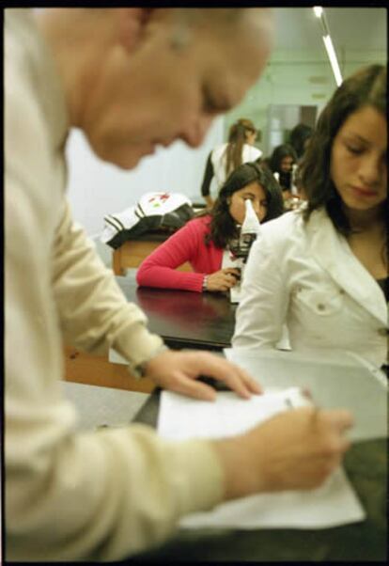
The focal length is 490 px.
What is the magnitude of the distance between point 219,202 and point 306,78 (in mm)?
776

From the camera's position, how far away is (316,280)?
646 mm

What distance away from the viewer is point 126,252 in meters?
1.42

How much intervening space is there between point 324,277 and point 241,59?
1.01 feet

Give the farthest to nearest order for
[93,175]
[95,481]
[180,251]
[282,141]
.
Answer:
[180,251] → [282,141] → [93,175] → [95,481]

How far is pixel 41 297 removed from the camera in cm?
36

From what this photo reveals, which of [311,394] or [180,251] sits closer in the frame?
[311,394]

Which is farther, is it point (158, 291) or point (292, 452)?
point (158, 291)

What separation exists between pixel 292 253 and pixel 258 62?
12.5 inches

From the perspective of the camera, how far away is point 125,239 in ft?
3.38

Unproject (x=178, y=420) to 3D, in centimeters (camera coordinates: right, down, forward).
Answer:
(-2, 15, 53)

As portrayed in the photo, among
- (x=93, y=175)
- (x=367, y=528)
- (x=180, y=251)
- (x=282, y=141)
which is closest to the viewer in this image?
(x=367, y=528)

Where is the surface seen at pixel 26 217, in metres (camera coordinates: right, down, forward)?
(-0.12, -0.05, 0.34)

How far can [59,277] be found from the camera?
0.61 m

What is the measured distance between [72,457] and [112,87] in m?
0.30

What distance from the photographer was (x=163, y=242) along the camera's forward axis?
139cm

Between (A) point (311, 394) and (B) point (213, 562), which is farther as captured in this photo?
(A) point (311, 394)

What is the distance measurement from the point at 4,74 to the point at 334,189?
0.40 meters

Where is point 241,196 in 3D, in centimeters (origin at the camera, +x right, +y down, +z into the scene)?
(13, -23, 132)

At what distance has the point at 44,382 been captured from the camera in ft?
1.19

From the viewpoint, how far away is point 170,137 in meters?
0.45

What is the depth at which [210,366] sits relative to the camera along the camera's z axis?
23.5 inches

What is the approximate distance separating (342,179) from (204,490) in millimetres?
366
